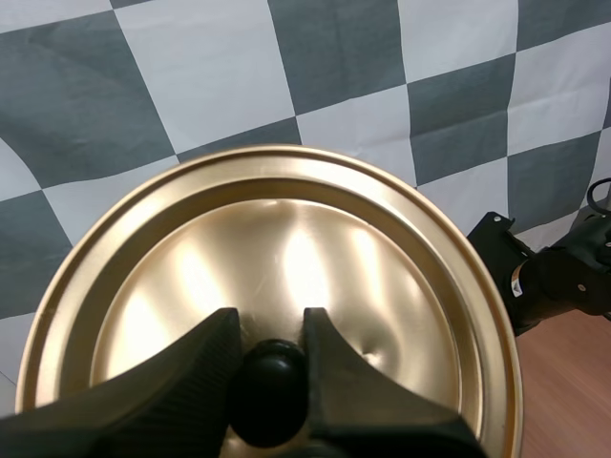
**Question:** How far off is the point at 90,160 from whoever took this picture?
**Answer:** Around 41.9 centimeters

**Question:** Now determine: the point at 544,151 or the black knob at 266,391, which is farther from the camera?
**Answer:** The point at 544,151

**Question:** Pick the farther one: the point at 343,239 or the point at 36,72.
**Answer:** The point at 36,72

